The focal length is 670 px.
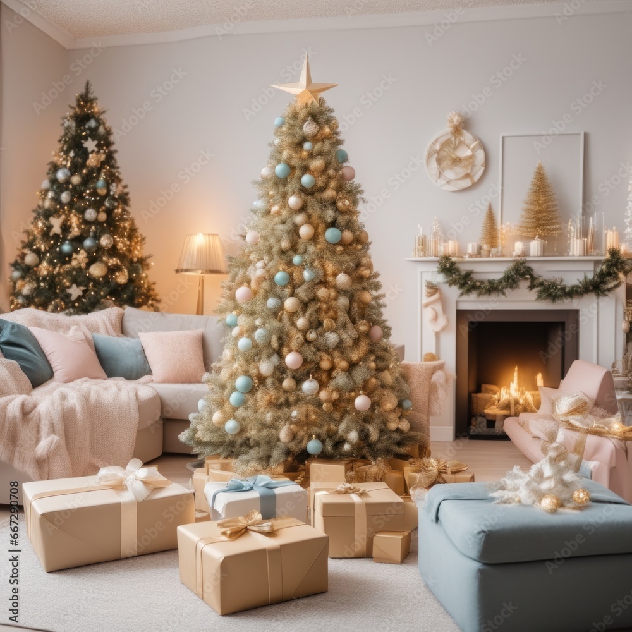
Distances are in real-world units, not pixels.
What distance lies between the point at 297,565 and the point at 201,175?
4233mm

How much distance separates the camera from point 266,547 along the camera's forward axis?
86.6 inches

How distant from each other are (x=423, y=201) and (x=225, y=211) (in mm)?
1682

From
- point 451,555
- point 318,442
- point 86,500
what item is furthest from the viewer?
point 318,442

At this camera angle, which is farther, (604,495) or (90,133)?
(90,133)

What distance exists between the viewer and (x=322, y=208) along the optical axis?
3.45 meters

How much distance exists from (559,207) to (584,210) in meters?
0.19

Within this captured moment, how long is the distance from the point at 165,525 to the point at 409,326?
123 inches

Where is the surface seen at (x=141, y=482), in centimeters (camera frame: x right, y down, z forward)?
(-69, 66, 267)

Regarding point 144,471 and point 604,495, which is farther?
point 144,471

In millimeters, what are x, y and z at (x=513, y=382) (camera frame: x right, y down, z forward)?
(1599, 535, 5453)

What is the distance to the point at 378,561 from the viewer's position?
8.73 feet

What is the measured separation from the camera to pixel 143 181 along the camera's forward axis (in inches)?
235

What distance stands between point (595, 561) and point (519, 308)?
3.35 meters

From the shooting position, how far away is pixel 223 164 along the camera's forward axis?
228 inches

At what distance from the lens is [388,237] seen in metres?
5.48

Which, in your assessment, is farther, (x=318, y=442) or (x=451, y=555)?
(x=318, y=442)

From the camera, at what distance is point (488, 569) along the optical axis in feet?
6.37

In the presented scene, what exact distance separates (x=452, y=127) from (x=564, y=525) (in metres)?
3.95

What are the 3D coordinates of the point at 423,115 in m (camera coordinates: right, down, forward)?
(0.86, -1.61, 5.41)

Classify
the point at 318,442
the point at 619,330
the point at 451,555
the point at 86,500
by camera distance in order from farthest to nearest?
the point at 619,330, the point at 318,442, the point at 86,500, the point at 451,555

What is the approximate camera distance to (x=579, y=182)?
17.0 ft

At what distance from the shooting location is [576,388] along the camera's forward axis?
3.95 metres
